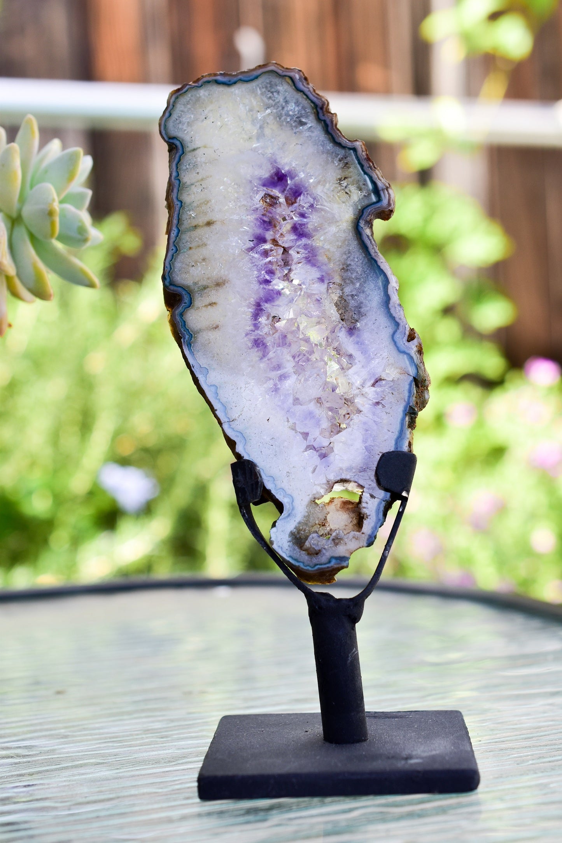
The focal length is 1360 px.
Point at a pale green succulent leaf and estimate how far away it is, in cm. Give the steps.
Location: (27, 151)
Endpoints: (22, 202), (29, 114)
Size in the image = sqrt((29 - 22)^2 + (202 - 114)^2) = 88 px
True size: about 3.2 cm
Depth = focal length * true size / size in the image = 1360 * 3.2 / 88 = 49.5 cm
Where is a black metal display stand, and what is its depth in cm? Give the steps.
Location: (344, 716)
Endpoints: (341, 795), (382, 456)
Size in the image = sqrt((382 - 341)^2 + (795 - 456)^2) = 341 px
True size: about 10.9 cm
Depth = focal length * true size / size in the image = 1360 * 10.9 / 341 = 43.5 cm
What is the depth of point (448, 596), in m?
0.651
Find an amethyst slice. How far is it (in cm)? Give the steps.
Location: (291, 304)
Endpoints: (241, 72), (346, 561)
Size in the image = sqrt((346 - 241)^2 + (561 - 72)^2) = 500 px
True size: about 16.3 cm
Depth = focal length * true size / size in the image = 1360 * 16.3 / 500 = 44.3 cm
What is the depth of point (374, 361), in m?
0.442
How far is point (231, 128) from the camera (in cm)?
44.9
